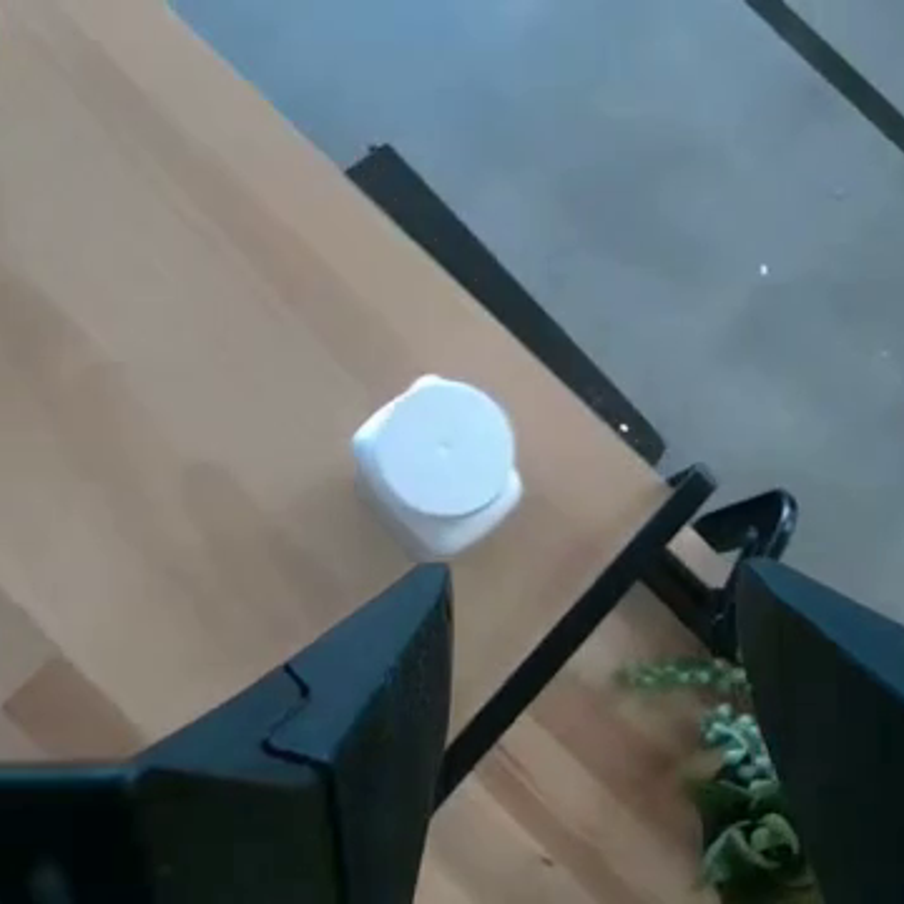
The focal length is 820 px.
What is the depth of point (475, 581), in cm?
30.4
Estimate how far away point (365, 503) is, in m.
0.30
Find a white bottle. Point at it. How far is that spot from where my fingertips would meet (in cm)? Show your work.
Where the fingertips would meet: at (608, 592), depth: about 10.9 cm
White bottle: at (433, 443), depth: about 22.6 cm
Ahead = object depth - fingertip depth = 22.6 - 10.9 = 11.7 cm
Right of the fingertips: about -3.7 cm
Down from the fingertips: about -2.2 cm
Distance = sqrt(ahead^2 + right^2 + down^2) = sqrt(11.7^2 + (-3.7)^2 + (-2.2)^2) = 12.5 cm
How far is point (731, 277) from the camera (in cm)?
150.2
